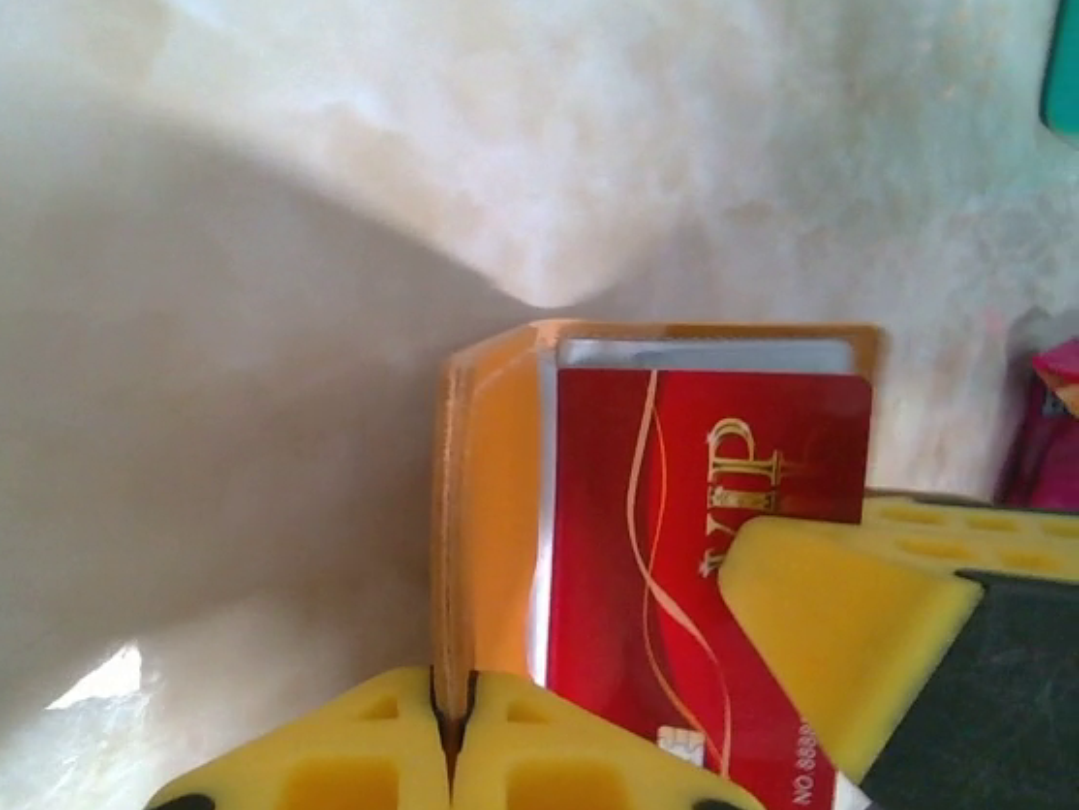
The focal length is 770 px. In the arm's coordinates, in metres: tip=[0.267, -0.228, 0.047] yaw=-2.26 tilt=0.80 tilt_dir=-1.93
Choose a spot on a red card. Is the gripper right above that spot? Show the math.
Red card: at (694, 528)
Where the gripper would land: (297, 621)
Offset right in the image ≈ 0.064 m
Offset up in the image ≈ 0.007 m
Image right, in the arm's axes = (cos(yaw), sin(yaw)) = (cos(-2.26), sin(-2.26)) = (-0.636, -0.772)
Image up, in the arm's axes = (-sin(yaw), cos(yaw)) = (0.772, -0.636)
Move = offset right * image right + offset up * image up = 0.064 * (-0.636, -0.772) + 0.007 * (0.772, -0.636) = (-0.035, -0.054) m
Target = tip + move = (0.267, -0.228) + (-0.035, -0.054) = (0.232, -0.282) m
Distance to move = sqrt((-0.035)^2 + (-0.054)^2) = 0.064 m
Lined up (within 0.02 m)? 0.064 >= 0.02, so no
